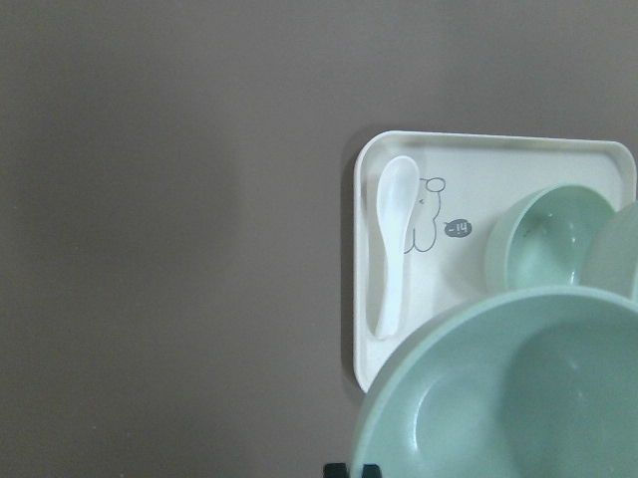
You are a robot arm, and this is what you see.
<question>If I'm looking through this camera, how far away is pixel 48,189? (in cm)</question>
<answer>29.7 cm</answer>
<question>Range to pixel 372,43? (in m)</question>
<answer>0.371 m</answer>
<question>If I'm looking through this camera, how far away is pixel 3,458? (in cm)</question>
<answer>29.6 cm</answer>
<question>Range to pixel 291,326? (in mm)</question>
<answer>360 mm</answer>
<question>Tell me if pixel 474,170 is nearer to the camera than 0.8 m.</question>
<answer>yep</answer>
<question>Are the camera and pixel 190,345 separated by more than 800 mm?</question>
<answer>nope</answer>
